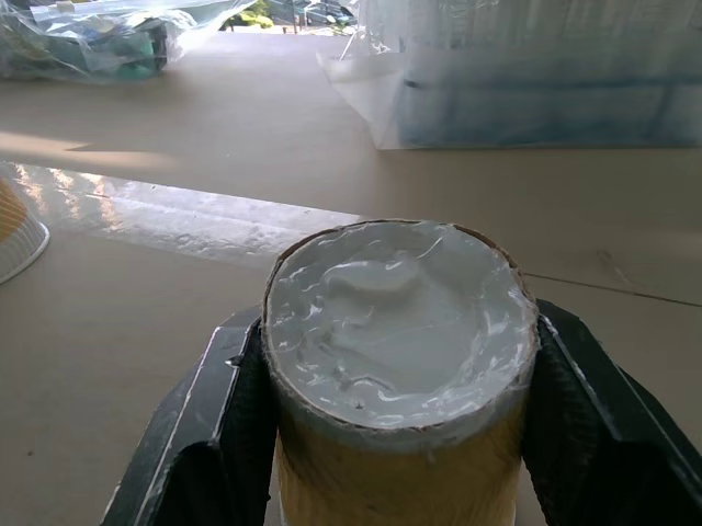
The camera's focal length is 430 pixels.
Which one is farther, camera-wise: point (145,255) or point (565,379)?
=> It would be point (145,255).
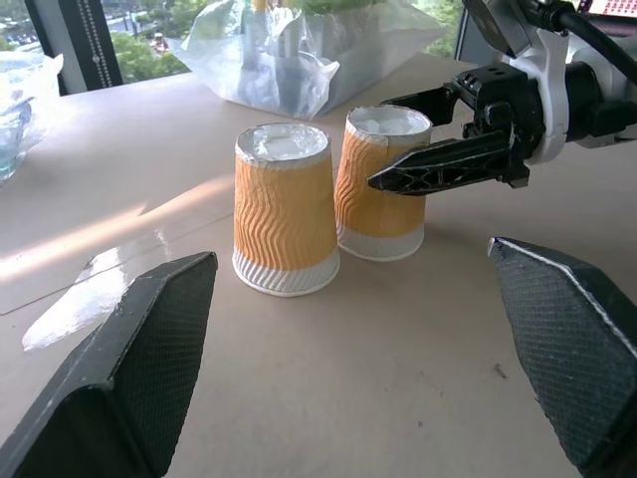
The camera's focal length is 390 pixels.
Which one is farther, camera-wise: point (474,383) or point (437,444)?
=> It would be point (474,383).
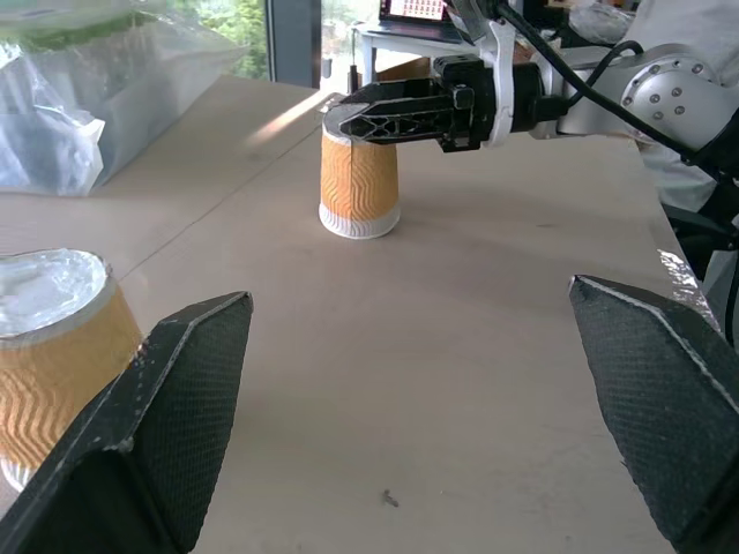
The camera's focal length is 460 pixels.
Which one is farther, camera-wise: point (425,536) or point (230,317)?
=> It would be point (425,536).
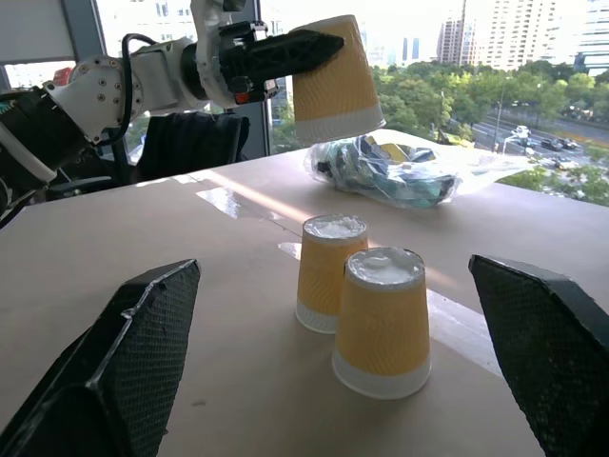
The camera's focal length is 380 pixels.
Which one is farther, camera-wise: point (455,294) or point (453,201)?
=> It would be point (453,201).
